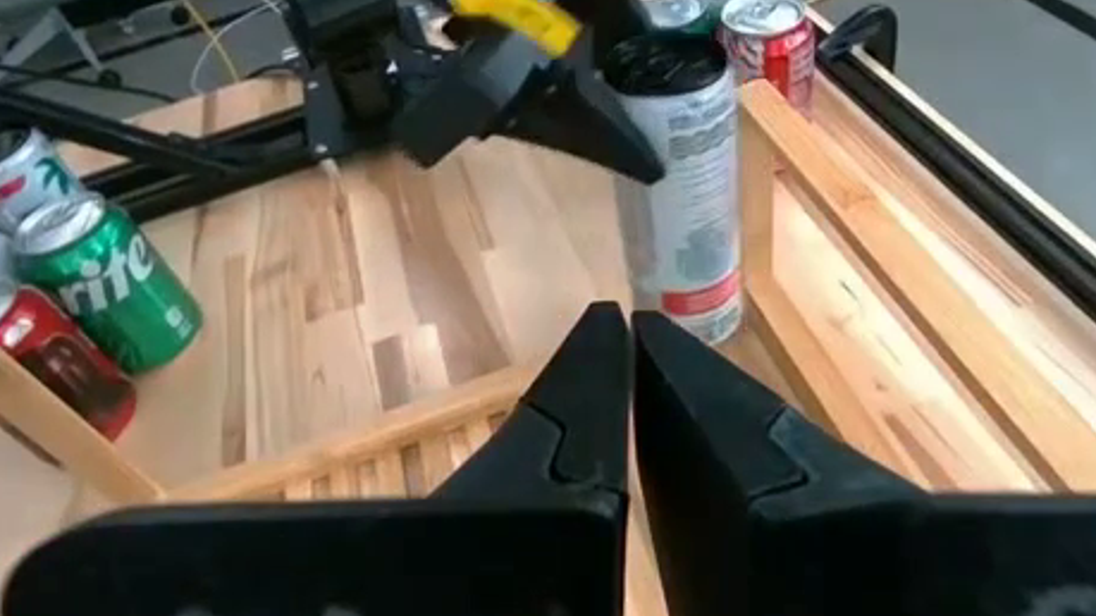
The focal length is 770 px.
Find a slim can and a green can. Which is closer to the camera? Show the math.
Slim can: at (665, 72), depth ≈ 32.4 cm
Green can: at (87, 259), depth ≈ 46.5 cm
Compare the depths: 32.4 < 46.5
Answer: slim can
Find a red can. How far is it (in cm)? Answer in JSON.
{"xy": [765, 15], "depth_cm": 50.6}
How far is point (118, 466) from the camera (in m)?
0.427
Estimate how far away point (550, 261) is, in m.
0.550
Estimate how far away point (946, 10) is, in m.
2.110
